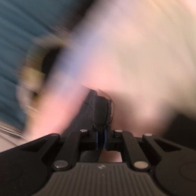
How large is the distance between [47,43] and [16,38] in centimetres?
48.8

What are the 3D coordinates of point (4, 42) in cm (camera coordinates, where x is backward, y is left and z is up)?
(-104.9, 94.6, 54.8)

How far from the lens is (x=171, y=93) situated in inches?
6.78

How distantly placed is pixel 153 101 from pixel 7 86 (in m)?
1.446

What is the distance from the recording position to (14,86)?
4.095 feet

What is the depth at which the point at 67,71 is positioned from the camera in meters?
0.428

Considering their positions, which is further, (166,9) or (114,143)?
(166,9)

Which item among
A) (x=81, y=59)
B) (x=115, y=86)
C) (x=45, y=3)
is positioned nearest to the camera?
(x=115, y=86)

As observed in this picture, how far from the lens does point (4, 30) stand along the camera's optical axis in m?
1.003

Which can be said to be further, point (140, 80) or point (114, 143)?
point (140, 80)

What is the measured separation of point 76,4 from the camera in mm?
1248

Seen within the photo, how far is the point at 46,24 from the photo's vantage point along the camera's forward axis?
1.222 meters

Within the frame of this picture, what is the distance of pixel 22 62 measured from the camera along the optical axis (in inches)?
48.20

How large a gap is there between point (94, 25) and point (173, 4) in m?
0.283

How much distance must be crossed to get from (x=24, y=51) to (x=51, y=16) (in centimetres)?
47.3

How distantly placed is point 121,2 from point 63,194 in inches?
18.95

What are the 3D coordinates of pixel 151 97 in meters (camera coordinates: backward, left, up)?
(-0.195, -0.081, 0.001)

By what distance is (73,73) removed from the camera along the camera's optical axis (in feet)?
1.294

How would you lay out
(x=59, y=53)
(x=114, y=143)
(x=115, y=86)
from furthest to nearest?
1. (x=59, y=53)
2. (x=115, y=86)
3. (x=114, y=143)

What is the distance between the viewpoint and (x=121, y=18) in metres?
0.325

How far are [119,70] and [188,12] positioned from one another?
0.620 feet

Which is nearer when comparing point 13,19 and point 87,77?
point 87,77

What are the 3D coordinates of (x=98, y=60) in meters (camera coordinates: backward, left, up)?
(-0.328, 0.000, 0.093)
